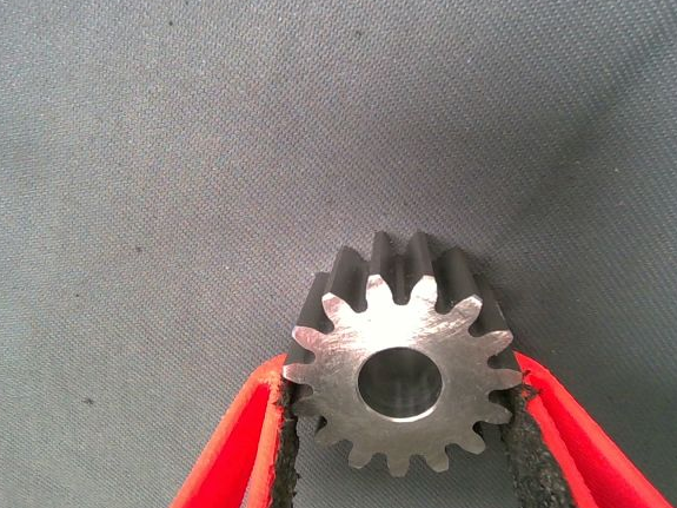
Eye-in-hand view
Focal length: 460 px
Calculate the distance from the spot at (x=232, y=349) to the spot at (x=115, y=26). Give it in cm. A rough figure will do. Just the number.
7
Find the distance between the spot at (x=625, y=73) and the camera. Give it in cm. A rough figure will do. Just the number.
8
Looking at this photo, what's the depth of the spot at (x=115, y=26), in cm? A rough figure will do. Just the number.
9
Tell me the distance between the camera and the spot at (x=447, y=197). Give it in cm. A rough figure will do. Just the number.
9
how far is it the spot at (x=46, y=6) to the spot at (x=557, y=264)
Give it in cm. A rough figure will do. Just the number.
11
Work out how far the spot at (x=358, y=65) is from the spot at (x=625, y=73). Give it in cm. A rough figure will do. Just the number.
5
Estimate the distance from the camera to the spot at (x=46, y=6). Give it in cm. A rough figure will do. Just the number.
9
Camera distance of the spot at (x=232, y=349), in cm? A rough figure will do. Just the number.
11
